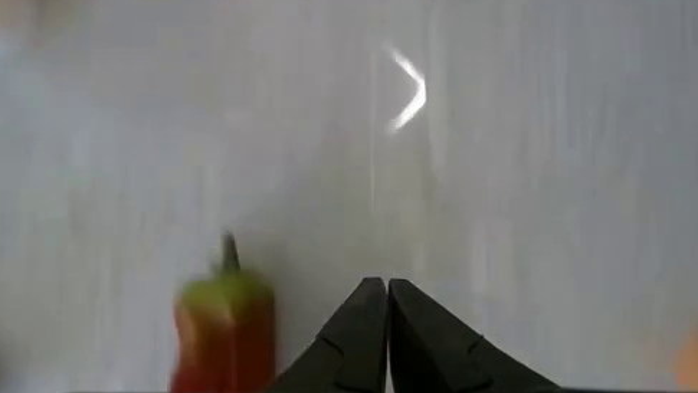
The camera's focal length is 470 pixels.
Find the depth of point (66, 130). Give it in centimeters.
21 cm.
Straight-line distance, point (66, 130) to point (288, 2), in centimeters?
11 cm.
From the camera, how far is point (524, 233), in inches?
7 in.
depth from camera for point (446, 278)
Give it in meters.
0.19 m.
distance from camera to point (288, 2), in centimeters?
21 cm.
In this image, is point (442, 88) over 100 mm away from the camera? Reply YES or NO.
YES.
